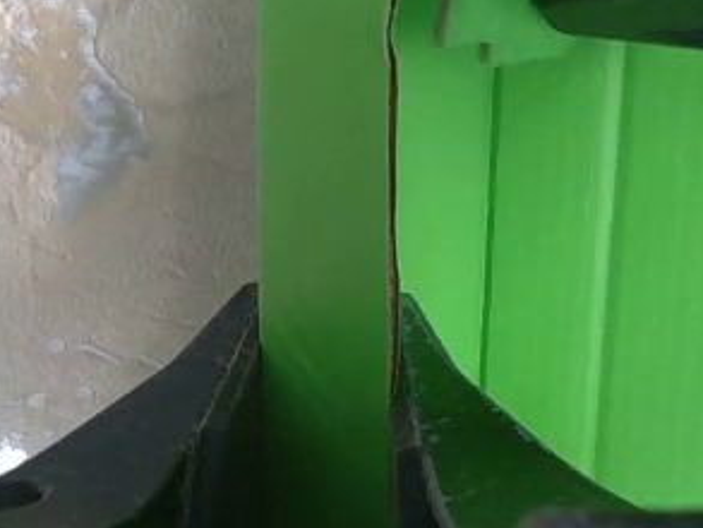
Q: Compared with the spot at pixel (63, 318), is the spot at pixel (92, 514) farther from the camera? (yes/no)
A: no
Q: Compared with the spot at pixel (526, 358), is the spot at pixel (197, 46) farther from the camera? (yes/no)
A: no
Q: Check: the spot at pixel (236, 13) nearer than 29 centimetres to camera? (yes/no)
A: yes
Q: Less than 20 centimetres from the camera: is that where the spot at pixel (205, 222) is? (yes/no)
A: yes
